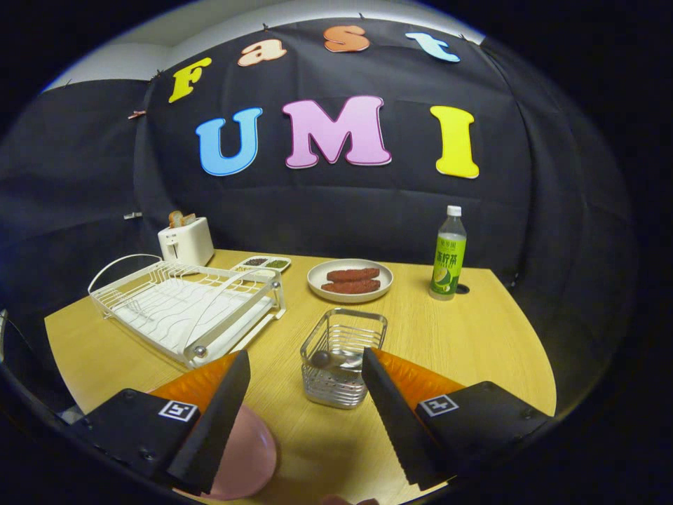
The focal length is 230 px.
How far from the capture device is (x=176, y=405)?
5.3cm

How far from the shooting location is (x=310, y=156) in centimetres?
67.7

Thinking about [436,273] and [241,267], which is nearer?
[436,273]

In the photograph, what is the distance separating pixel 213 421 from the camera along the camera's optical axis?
0.056 m

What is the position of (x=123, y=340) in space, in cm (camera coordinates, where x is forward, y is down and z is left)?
(26.4, 19.4, 40.3)

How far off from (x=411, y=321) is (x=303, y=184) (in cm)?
57.1

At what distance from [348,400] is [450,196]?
27.55 inches

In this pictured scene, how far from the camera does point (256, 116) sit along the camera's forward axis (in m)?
0.646

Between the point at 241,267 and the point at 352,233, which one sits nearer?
the point at 241,267

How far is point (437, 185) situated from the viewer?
656 mm

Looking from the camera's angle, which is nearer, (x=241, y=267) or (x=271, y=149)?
(x=241, y=267)

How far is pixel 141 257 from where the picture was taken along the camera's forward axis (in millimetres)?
839

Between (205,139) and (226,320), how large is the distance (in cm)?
84.4

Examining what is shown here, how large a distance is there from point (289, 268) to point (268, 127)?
56.1 centimetres

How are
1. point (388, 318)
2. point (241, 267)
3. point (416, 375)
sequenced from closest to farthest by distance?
point (416, 375), point (388, 318), point (241, 267)

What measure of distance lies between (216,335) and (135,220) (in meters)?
1.038

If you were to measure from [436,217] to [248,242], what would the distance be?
26.57 inches

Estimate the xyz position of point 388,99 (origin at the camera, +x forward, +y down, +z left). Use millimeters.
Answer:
(577, -570, -190)

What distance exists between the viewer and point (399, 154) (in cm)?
64.1

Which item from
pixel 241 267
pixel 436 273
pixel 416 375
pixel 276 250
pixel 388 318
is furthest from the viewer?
pixel 276 250

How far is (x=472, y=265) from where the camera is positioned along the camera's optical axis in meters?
0.723

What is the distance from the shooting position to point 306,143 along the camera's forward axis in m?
0.663

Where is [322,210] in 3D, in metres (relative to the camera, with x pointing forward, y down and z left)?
(0.735, -0.159, 0.042)
